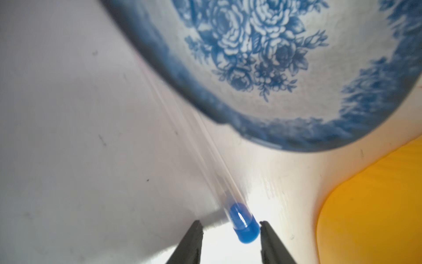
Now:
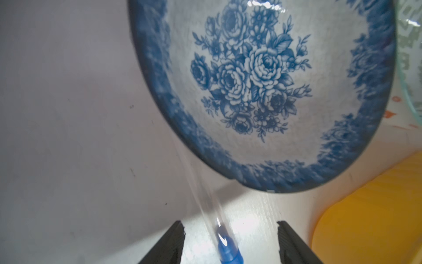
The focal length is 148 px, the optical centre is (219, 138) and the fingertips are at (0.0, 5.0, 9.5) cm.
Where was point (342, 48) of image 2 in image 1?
out of view
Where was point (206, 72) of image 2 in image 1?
[192, 4]
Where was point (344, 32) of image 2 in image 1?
out of view
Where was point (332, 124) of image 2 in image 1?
[356, 74]
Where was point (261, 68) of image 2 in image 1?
[264, 9]
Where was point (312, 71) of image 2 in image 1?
[330, 11]
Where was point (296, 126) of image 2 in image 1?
[307, 83]
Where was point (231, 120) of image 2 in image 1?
[226, 73]
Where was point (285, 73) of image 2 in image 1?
[294, 17]
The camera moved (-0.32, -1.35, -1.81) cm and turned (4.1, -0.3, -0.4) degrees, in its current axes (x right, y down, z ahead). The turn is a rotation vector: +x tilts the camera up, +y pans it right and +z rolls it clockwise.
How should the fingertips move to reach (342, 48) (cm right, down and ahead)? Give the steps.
In image 1: out of view, so can't triangulate
Depth by eye ~ 10.1 cm
Right of the camera ~ 8.3 cm
Down from the camera ~ -5.8 cm
Offset = (right, down, depth) - fingertips = (8.3, -5.8, 10.1) - (0.0, 5.0, 9.5) = (8.3, -10.8, 0.6) cm
Between the fingers? no
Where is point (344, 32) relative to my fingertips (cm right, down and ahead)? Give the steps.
In image 1: out of view, so can't triangulate
Depth by eye ~ 9.8 cm
Right of the camera ~ 8.2 cm
Down from the camera ~ -6.6 cm
Offset = (right, down, depth) - fingertips = (8.2, -6.6, 9.8) - (0.0, 5.0, 9.5) = (8.2, -11.6, 0.3) cm
Between the fingers? no
